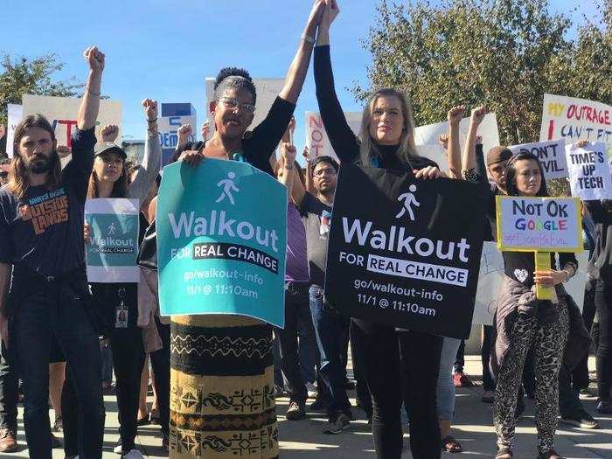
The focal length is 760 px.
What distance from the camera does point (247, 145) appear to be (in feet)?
10.5

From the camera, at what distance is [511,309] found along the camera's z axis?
4.79m

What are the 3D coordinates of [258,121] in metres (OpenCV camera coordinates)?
(-0.52, -1.17, 8.23)

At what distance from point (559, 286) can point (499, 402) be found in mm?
849

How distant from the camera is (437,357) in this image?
3422 millimetres

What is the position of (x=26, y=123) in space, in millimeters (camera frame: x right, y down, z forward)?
(-1503, -569, 4090)

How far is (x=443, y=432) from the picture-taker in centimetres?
510

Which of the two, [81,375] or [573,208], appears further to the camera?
[573,208]

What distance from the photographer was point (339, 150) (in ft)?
12.2

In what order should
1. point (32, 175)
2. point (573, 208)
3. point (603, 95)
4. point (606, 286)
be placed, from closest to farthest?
1. point (32, 175)
2. point (573, 208)
3. point (606, 286)
4. point (603, 95)

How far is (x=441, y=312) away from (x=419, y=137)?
17.6 ft

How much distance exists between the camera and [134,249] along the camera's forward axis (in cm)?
493

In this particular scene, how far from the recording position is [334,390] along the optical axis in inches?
228

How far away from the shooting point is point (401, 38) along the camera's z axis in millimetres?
26766

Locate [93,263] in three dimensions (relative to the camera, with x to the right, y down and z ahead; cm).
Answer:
(-137, 22, 491)

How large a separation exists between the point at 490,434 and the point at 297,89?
345 centimetres

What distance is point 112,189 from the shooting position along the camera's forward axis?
17.0ft

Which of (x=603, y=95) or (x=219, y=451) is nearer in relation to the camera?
(x=219, y=451)

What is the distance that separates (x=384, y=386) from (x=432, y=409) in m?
0.24

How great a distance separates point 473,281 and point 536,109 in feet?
57.3

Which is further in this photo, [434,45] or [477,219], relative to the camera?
[434,45]

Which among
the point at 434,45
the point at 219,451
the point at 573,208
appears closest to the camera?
the point at 219,451

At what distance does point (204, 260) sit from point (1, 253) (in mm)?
1660
